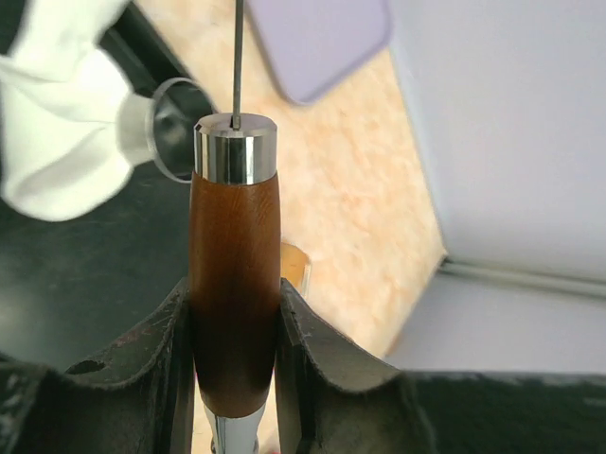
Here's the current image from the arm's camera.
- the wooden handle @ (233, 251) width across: 25 millimeters
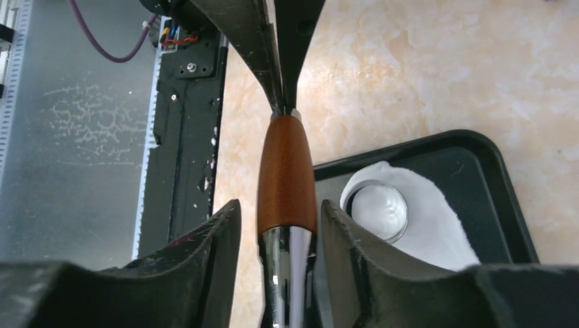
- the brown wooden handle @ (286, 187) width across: 25 millimeters
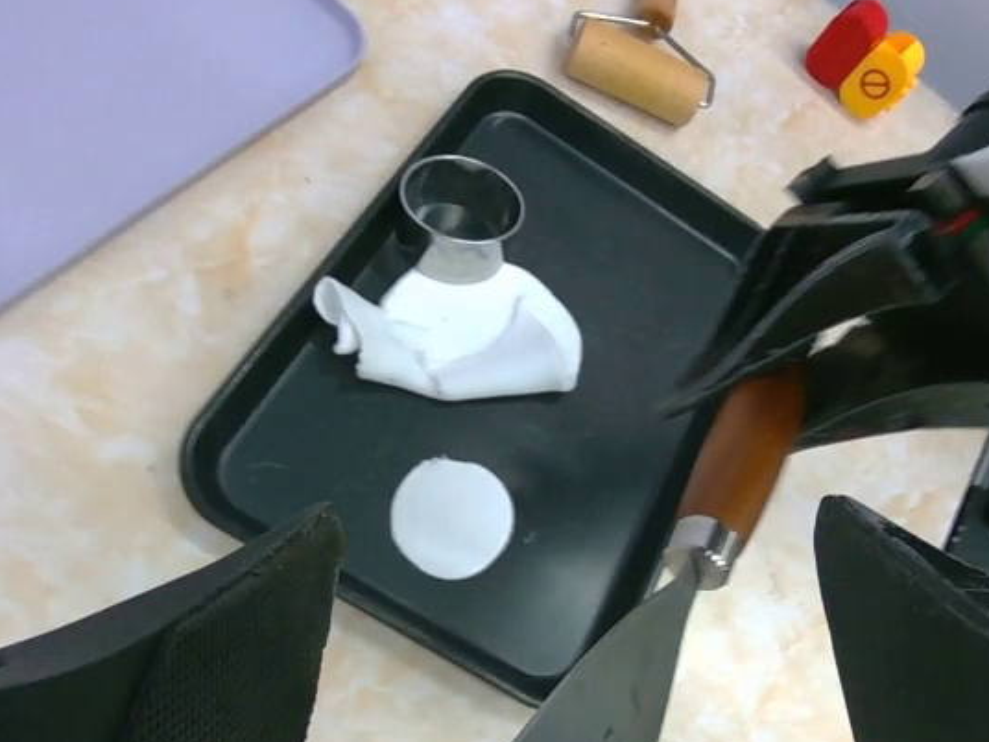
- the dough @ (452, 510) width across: 64 millimeters
